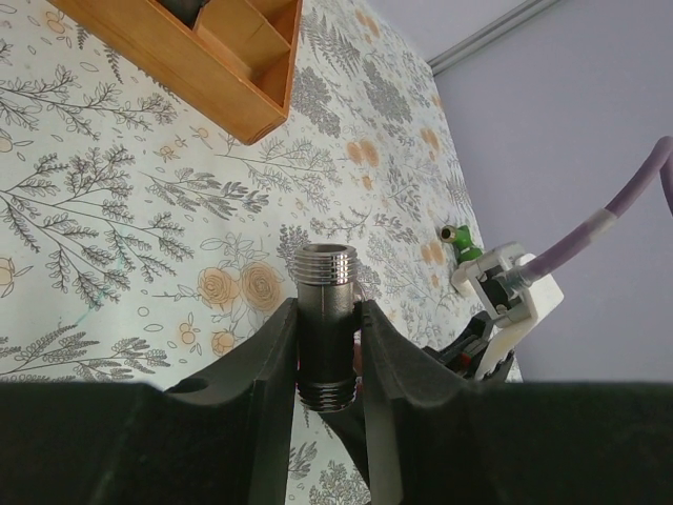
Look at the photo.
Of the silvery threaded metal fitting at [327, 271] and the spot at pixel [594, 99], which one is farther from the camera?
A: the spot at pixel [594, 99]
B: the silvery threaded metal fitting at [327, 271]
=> A
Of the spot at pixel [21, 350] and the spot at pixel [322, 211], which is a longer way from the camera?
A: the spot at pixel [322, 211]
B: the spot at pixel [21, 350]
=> A
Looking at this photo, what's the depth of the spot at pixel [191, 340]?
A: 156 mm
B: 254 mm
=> B
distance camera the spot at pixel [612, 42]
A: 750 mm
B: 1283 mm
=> A
